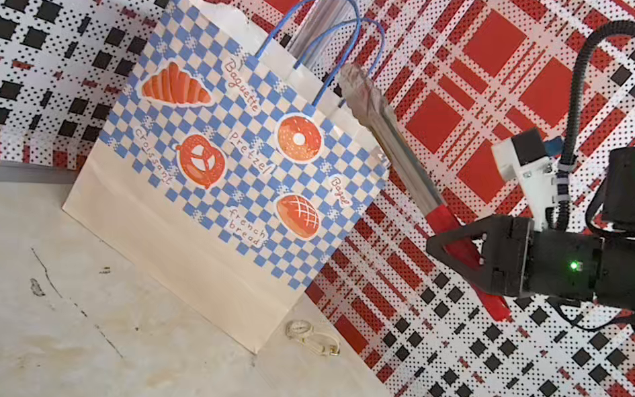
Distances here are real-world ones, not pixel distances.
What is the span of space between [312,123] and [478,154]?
327 millimetres

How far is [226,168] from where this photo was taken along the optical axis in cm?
50.1

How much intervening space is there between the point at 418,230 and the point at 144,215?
0.407m

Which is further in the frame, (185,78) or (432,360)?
(432,360)

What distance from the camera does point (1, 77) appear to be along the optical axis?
55.6 cm

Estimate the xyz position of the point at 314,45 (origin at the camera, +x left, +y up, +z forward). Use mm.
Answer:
(-2, 243, 801)

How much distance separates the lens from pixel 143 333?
492 mm

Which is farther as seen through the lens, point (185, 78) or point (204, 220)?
point (204, 220)

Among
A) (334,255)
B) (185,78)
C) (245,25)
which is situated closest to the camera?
(185,78)

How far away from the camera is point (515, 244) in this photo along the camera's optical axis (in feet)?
1.195

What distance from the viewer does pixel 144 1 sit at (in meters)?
0.596

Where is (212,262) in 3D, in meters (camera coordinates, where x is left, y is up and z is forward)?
(0.116, -0.071, 0.536)

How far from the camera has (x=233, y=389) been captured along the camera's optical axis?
50.3cm

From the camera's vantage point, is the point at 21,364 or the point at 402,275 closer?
the point at 21,364

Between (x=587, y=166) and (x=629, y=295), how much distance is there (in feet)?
1.091

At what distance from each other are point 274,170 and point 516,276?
0.865 feet

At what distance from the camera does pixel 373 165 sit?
480 millimetres

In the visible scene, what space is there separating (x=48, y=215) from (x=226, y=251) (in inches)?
7.98

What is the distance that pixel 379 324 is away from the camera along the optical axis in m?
0.759

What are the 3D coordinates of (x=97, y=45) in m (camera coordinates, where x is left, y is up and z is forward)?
(0.262, 0.171, 0.600)

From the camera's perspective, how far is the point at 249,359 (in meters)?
0.554

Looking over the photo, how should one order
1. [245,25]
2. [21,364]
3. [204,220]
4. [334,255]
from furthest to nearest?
[334,255] → [245,25] → [204,220] → [21,364]

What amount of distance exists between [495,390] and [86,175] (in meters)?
0.628
